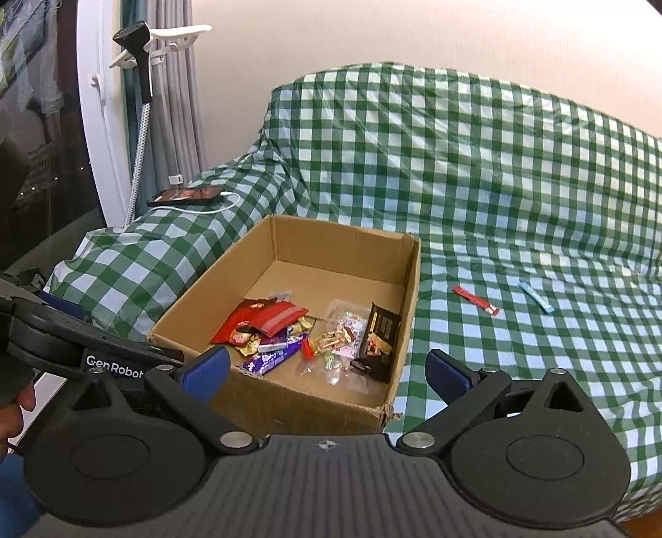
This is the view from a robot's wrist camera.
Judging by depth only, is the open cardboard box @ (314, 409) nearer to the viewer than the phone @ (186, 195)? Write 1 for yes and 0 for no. 1
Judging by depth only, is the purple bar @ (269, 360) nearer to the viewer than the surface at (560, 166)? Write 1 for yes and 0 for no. 1
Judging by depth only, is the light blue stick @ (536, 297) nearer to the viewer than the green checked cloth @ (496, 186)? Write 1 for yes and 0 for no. 1
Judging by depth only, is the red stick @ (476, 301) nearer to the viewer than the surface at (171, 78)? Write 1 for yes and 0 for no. 1
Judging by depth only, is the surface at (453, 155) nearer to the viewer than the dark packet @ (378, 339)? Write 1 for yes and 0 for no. 0
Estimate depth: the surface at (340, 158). 76.2 cm
